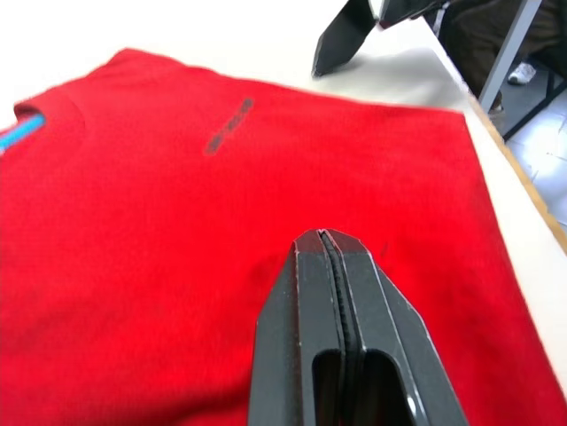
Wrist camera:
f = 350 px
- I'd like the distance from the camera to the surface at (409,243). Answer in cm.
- Around 11.5 cm
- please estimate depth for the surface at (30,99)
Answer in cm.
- Around 18.8 cm
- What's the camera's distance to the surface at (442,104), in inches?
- Around 8.4 in
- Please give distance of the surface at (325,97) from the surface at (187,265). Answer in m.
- Around 0.127 m
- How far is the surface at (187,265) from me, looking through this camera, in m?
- Around 0.108 m
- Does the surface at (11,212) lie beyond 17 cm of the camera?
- No
